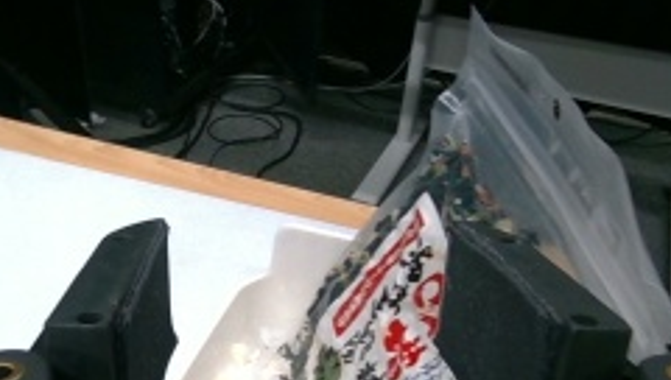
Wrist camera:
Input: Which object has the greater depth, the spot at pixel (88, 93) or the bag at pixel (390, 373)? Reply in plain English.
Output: Of the spot at pixel (88, 93) and the bag at pixel (390, 373), the one sitting further away is the spot at pixel (88, 93).
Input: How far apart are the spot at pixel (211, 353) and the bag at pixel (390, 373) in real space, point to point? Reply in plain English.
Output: The vector from the spot at pixel (211, 353) to the bag at pixel (390, 373) has a length of 5.1 inches.
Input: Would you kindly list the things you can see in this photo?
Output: I can see two dark gripper fingers, a clear plastic bag with a printed label and dark bits inside, a whitish container, a pale table with a wooden edge, and cables on the floor.
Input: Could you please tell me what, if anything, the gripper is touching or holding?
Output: It looks to be touching a plastic bag.
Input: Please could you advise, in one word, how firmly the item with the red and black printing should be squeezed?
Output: Gently
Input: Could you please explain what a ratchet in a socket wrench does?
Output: It lets the handle swing back freely while turning the fastener in only one direction, so you needn't lift the wrench off each time.
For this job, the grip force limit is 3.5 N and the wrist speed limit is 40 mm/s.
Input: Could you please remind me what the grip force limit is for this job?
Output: The grip force limit for this job is 3.5 N.
